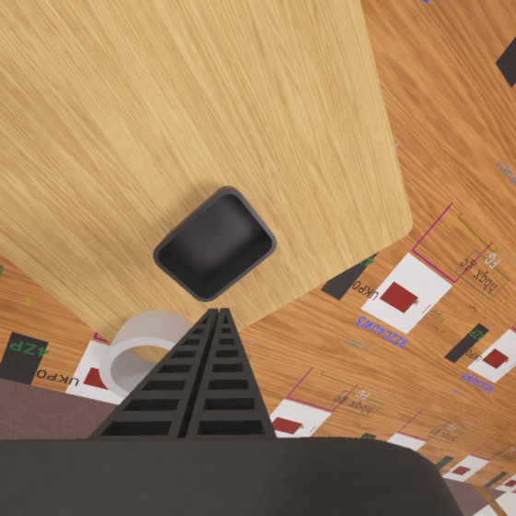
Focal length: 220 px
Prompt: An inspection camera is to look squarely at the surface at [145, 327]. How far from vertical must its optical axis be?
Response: 90 degrees.

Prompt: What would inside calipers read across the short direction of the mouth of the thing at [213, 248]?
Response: 6.8 centimetres.

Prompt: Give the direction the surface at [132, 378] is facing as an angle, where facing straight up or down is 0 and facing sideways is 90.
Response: 90 degrees.

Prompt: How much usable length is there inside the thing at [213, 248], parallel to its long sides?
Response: 9.4 centimetres.

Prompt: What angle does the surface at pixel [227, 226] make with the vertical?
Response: 90 degrees.

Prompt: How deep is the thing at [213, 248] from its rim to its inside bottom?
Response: 4.4 centimetres.

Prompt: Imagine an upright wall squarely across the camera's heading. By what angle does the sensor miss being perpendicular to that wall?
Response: 23 degrees.

